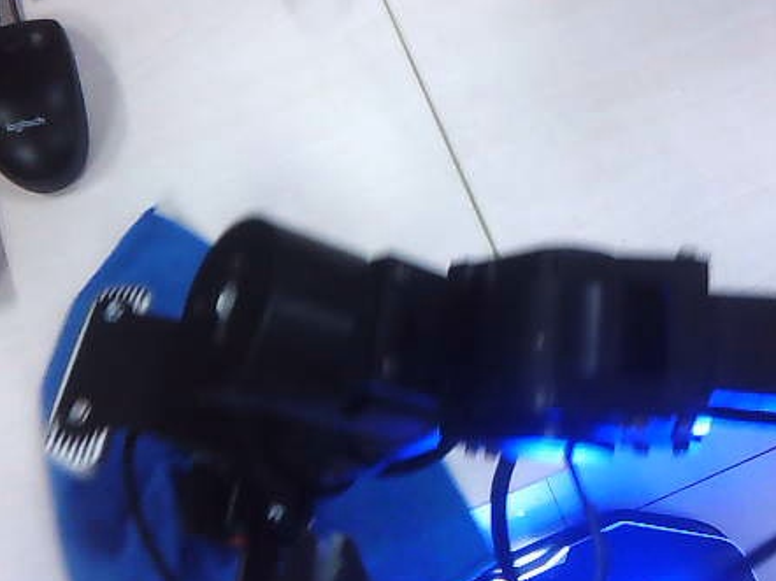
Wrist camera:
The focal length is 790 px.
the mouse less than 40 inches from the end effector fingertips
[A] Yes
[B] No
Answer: [A] Yes
